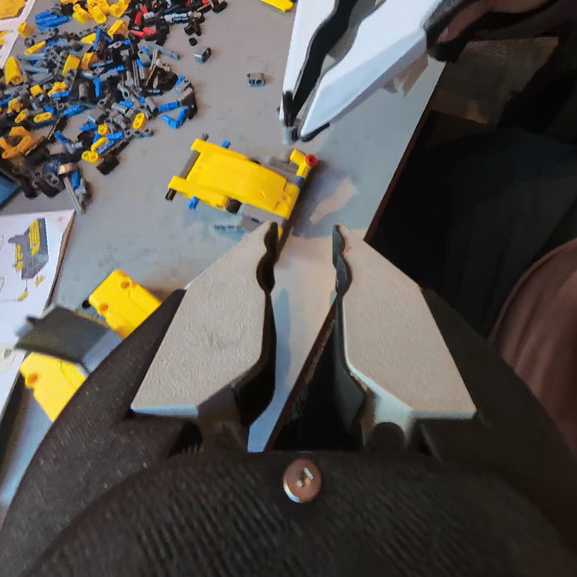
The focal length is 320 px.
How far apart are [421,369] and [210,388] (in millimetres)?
46

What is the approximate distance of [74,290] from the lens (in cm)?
22.9

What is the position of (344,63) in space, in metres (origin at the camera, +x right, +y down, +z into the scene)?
(0.024, -0.095, 0.124)

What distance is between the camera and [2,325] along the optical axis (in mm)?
224

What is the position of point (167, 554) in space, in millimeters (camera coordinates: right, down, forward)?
(-16, 35, 47)

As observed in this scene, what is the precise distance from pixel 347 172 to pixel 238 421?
19.3cm

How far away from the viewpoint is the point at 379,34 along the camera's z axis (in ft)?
0.38

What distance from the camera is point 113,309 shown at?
0.18 meters

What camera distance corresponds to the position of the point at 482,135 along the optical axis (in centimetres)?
31.1

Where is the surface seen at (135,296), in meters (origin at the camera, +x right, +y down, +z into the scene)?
(-0.083, 0.003, 0.183)

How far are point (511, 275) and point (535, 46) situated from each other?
1345mm

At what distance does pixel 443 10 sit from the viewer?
107 millimetres

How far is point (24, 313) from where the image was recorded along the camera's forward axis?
0.738ft

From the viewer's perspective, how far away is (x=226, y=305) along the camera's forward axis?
0.09 metres

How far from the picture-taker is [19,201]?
261 mm

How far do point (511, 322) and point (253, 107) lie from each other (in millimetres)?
272

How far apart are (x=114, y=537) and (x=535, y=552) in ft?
0.19

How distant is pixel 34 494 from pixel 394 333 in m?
0.07
